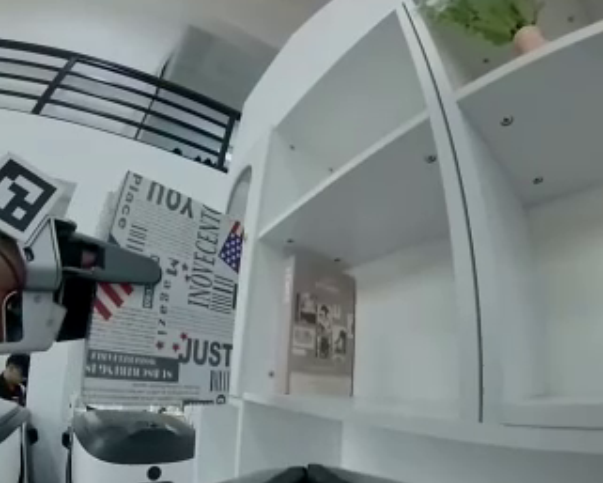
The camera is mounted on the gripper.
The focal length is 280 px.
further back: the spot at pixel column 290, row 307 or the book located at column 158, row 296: The spot at pixel column 290, row 307
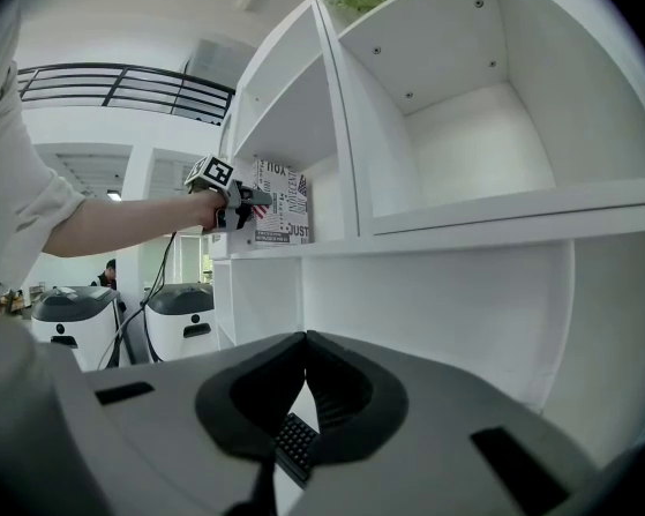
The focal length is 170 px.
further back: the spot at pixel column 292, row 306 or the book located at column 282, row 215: The spot at pixel column 292, row 306
